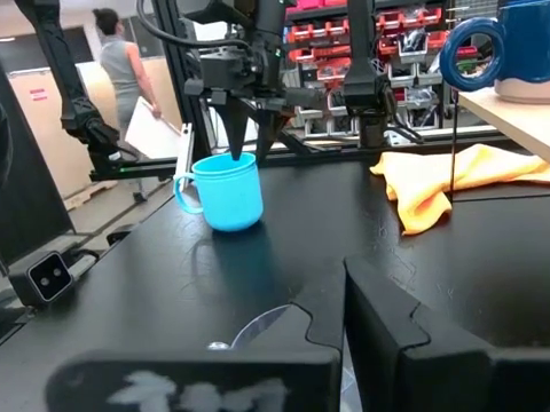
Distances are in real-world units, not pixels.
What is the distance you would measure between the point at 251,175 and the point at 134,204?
113.35 inches

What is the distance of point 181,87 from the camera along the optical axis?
0.76 m

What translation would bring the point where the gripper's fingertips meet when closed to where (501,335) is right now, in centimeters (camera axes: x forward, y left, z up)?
(16.8, -15.9, -8.4)

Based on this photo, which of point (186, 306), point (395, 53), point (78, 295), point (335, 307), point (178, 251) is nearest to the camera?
point (335, 307)

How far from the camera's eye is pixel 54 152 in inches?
116.00

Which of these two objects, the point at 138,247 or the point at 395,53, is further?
the point at 395,53

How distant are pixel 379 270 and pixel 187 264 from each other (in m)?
0.23

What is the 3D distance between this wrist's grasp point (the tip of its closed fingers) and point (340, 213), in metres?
0.42

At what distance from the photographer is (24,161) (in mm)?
2404

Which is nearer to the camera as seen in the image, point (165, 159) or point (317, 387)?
point (317, 387)

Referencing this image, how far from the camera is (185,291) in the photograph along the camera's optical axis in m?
0.41

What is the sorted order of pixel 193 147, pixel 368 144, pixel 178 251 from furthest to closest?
pixel 193 147
pixel 368 144
pixel 178 251

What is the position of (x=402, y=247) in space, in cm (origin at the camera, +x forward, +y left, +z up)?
(41.4, -14.7, -4.8)

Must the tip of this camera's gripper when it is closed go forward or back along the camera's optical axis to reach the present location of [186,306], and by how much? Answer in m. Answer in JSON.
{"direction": "forward", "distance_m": 0.279}

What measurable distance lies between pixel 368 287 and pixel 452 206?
0.46 metres

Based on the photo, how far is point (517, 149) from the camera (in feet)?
2.04

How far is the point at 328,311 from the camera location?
6.9cm

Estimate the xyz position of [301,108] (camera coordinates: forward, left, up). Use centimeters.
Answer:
(43.5, -3.2, 11.5)

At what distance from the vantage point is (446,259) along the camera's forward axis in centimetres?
38.1

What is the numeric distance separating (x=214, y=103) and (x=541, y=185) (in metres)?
0.46

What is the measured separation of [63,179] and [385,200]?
306.5 centimetres

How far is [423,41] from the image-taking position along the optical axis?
2.16 metres

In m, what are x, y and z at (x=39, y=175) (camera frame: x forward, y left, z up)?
(2.503, 1.511, 0.196)

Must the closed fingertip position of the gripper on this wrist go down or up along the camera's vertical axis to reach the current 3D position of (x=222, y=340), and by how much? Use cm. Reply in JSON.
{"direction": "down", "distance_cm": 10.0}

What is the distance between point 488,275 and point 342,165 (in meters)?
0.41

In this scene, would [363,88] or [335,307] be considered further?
[363,88]

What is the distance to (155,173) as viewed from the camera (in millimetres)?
864
